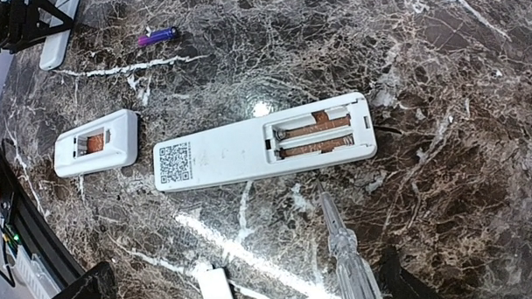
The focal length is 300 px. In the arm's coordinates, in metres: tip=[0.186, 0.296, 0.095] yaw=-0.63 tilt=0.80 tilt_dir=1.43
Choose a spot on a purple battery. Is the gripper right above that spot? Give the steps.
Purple battery: at (167, 34)
Spot straight below the gripper: (307, 244)
Offset right in the picture ~ -0.112 m
Offset up in the picture ~ 0.167 m
Picture right, in the arm's axes = (cos(yaw), sin(yaw)) = (cos(-0.63), sin(-0.63)) = (0.808, -0.589)
Picture up, in the arm's axes = (-sin(yaw), cos(yaw)) = (0.589, 0.808)
Move = offset right * picture right + offset up * picture up = -0.112 * (0.808, -0.589) + 0.167 * (0.589, 0.808) = (0.008, 0.201) m
Target = tip + move = (0.186, 0.296) + (0.008, 0.201) = (0.194, 0.497) m
Length of the move = sqrt(0.008**2 + 0.201**2) = 0.201 m
Lined up (within 0.02 m)? 0.201 >= 0.02, so no
